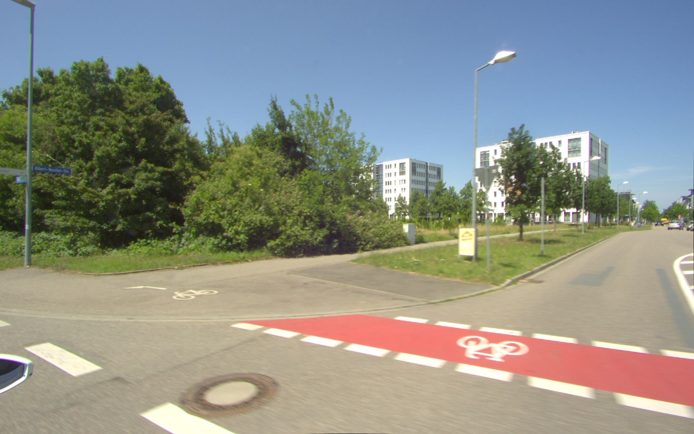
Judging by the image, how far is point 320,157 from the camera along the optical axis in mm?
20340

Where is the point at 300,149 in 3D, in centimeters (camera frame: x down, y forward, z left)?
(-405, 2014, 265)

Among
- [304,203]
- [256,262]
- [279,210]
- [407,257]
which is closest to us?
[256,262]

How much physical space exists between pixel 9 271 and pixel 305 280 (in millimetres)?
8917

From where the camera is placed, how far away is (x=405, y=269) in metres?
11.0

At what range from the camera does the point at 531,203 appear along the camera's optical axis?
20251 mm

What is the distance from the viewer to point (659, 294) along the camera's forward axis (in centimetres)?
786

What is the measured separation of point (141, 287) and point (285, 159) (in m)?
13.8

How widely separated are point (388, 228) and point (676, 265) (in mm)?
12347

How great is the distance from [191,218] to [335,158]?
304 inches

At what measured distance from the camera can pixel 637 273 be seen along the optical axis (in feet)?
36.3

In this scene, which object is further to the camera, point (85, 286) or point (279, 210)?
point (279, 210)

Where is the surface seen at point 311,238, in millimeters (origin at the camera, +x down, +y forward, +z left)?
(566, 14562, 1491)

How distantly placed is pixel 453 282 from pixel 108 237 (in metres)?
16.0

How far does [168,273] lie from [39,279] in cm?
291

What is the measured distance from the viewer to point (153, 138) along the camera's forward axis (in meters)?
17.2

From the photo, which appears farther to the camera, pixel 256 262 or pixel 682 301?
pixel 256 262

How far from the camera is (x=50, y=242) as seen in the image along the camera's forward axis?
16776 millimetres

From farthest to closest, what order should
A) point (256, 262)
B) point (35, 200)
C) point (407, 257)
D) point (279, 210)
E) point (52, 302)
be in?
point (35, 200) → point (279, 210) → point (407, 257) → point (256, 262) → point (52, 302)

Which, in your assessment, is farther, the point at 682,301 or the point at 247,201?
the point at 247,201

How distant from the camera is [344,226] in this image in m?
15.7

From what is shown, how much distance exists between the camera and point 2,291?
305 inches

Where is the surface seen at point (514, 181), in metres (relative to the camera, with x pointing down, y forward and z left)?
(-2.37, 20.96, -9.90)
